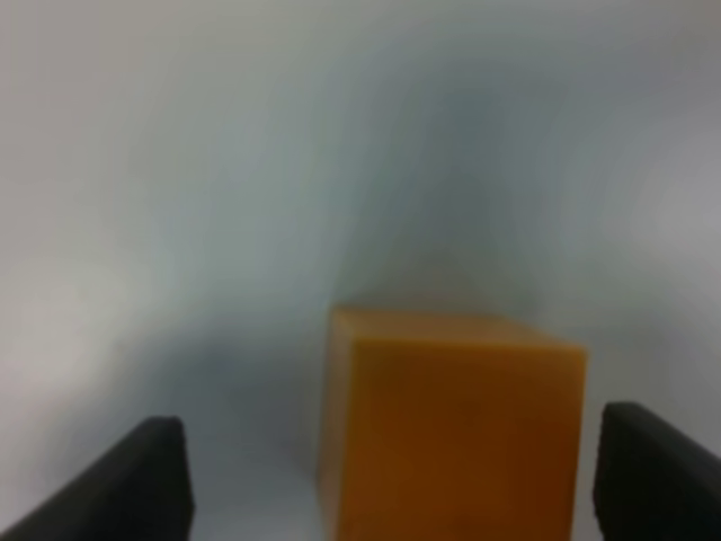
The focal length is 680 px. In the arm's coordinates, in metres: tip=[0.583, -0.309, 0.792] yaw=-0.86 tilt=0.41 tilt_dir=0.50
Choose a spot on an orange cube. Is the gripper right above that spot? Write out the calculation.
Orange cube: pixel (451, 428)
Going straight down, the gripper lands at: (377, 442)
Gap right in the image ~ 0.012 m
Gap up in the image ~ 0.004 m
Image right, in the arm's axes = (cos(yaw), sin(yaw)) = (cos(-0.86), sin(-0.86)) = (0.652, -0.758)
Image up, in the arm's axes = (-sin(yaw), cos(yaw)) = (0.758, 0.652)
Move = gap right * image right + gap up * image up = 0.012 * (0.652, -0.758) + 0.004 * (0.758, 0.652) = (0.011, -0.006) m
Target = tip + move = (0.583, -0.309) + (0.011, -0.006) = (0.594, -0.315) m
Distance to move = sqrt(0.011**2 + (-0.006)**2) = 0.013 m
Lined up (within 0.02 m)? 0.013 < 0.02, so yes
